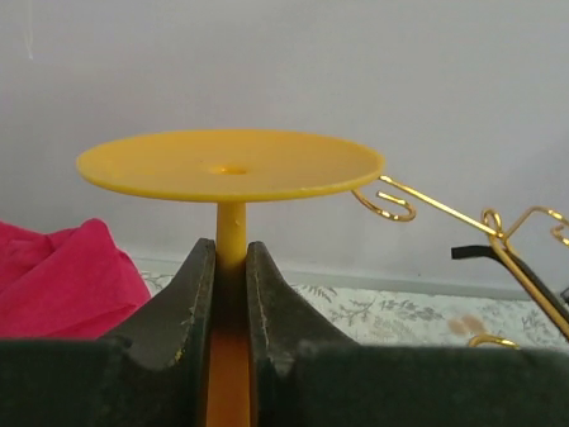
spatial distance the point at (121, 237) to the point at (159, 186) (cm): 50.4
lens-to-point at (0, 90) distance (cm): 41.3
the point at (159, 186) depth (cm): 10.1
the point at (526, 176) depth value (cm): 70.1
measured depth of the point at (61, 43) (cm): 40.1
